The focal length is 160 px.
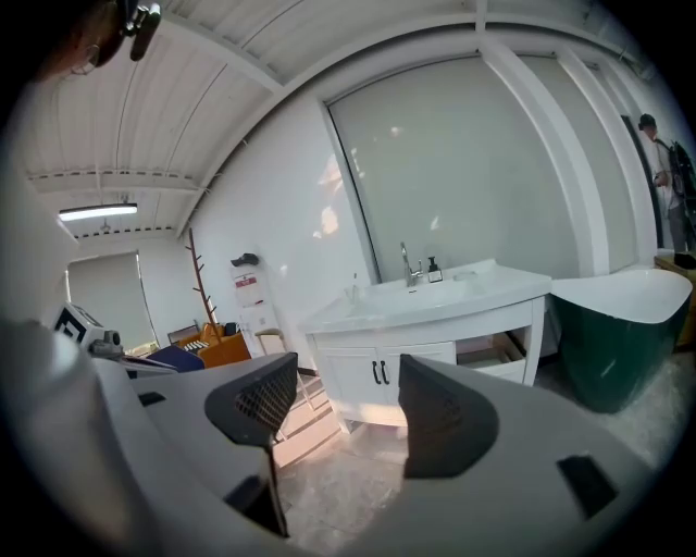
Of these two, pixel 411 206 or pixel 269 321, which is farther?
pixel 269 321

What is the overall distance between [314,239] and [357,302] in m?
0.600

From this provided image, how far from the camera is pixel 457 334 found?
48.9 cm

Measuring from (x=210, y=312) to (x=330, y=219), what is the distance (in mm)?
1319

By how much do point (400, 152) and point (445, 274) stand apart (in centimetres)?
92.4

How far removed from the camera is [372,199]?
115.5 cm

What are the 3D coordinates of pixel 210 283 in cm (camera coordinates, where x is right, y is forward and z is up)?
(-228.0, 224.1, -14.0)

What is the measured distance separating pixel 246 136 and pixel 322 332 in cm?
238.7

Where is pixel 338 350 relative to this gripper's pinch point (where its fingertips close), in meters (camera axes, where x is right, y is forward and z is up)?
(-0.037, 0.591, -0.289)

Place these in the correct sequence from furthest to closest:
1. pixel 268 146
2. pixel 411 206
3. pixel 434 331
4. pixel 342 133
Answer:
pixel 268 146
pixel 342 133
pixel 411 206
pixel 434 331

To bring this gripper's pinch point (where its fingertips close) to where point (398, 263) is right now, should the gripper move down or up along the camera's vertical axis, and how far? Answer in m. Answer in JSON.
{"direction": "up", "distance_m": 0.133}

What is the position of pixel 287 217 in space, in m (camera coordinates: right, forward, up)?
(-0.522, 1.316, 0.496)

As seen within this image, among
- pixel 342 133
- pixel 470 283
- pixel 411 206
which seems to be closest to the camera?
pixel 470 283

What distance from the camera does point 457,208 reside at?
36.57 inches

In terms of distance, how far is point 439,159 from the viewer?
0.914 meters

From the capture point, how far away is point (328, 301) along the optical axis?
1.259 m

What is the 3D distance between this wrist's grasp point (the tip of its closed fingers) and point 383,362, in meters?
0.615

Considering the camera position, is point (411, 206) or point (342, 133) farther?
point (342, 133)

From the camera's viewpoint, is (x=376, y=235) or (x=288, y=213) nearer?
(x=376, y=235)

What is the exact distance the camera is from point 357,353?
26.00 inches

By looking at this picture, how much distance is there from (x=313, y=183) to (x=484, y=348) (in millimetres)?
1501

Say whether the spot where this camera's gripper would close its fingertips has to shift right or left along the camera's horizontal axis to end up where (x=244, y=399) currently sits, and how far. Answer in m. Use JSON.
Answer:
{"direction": "left", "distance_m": 0.032}

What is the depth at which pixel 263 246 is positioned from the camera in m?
1.492

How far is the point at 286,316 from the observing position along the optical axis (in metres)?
1.496

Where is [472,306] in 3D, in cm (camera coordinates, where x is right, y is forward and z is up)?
(39.9, 45.0, -10.1)

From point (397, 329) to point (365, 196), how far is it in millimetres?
997

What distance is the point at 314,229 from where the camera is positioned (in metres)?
1.215
